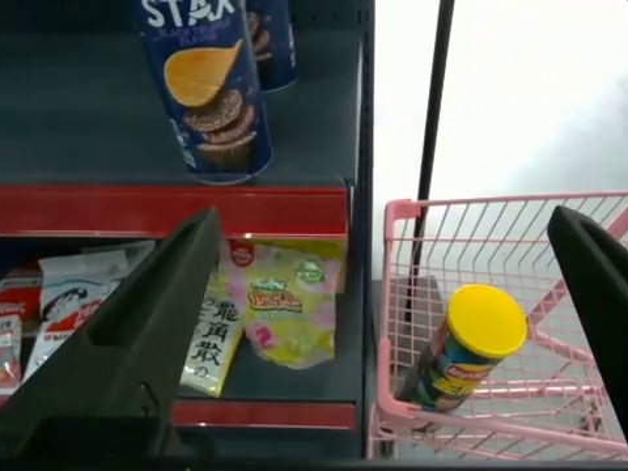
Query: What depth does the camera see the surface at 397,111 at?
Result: 2.05 meters.
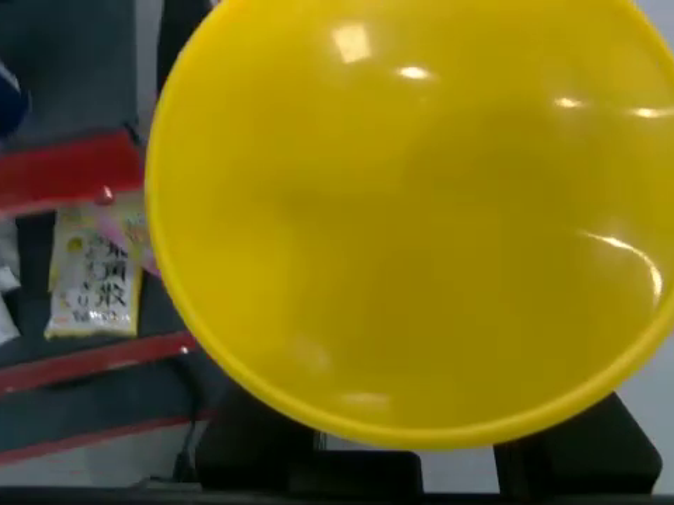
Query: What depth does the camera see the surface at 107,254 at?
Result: 0.71 meters.
